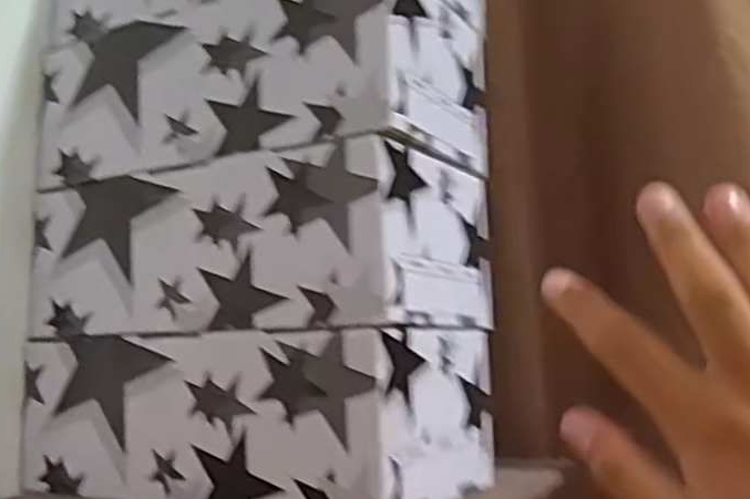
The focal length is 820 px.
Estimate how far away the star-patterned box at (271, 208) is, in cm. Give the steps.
Edges: (33, 239), (486, 231)
True span: about 29.9 cm
Span in pixels = sqrt((486 - 33)^2 + (239 - 231)^2) = 453 px
Depth = focal length * true span / span in pixels = 820 * 29.9 / 453 = 54.1 cm
